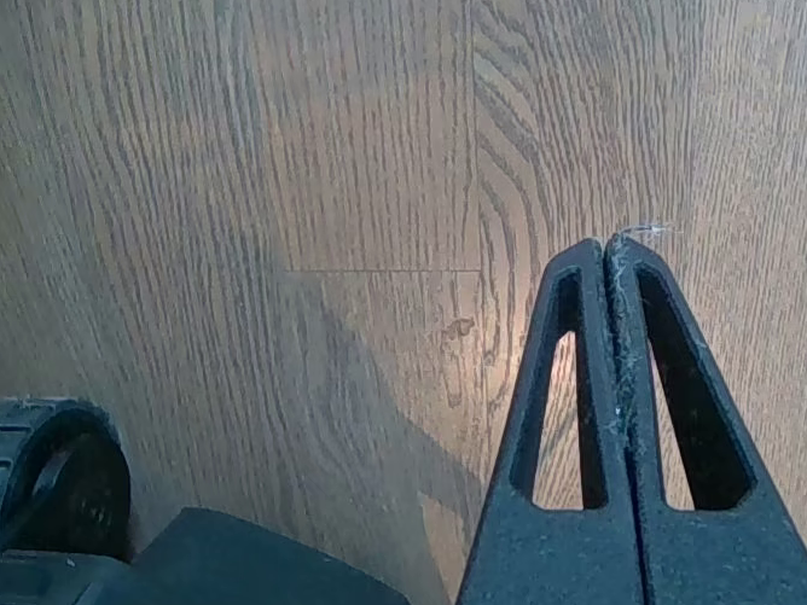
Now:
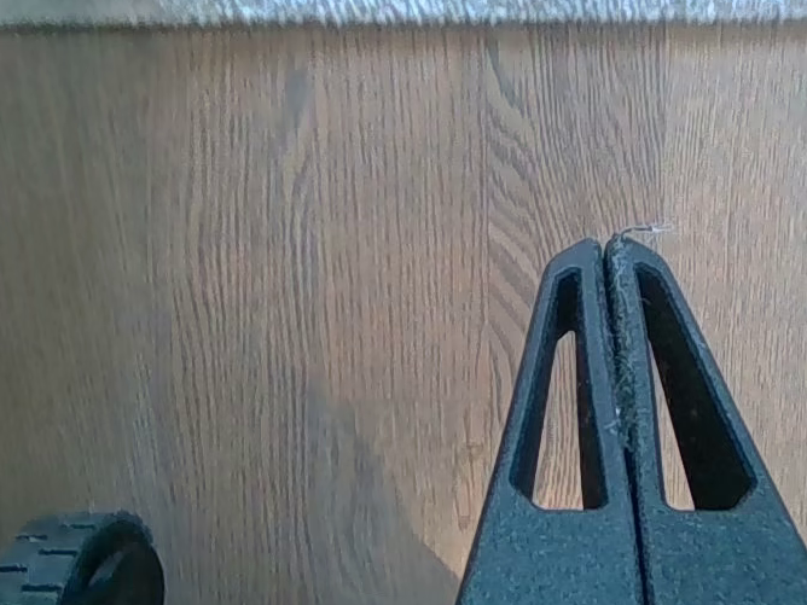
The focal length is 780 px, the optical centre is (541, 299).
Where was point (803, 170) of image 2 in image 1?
out of view
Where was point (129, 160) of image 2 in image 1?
out of view
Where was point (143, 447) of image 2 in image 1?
[80, 322]
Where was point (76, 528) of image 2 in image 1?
[7, 431]
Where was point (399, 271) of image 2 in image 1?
[361, 116]
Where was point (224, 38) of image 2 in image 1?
out of view
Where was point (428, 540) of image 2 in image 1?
[415, 417]
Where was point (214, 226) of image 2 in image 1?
[117, 57]
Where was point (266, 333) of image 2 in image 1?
[204, 193]
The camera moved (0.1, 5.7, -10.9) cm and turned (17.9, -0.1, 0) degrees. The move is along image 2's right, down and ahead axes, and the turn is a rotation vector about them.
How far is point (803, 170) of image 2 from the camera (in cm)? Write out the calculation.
Match in image 1: out of view, so can't triangulate
Estimated depth ≈ 54.5 cm
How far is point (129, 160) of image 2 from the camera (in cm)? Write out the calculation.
Match in image 1: out of view, so can't triangulate
Estimated depth ≈ 55.6 cm
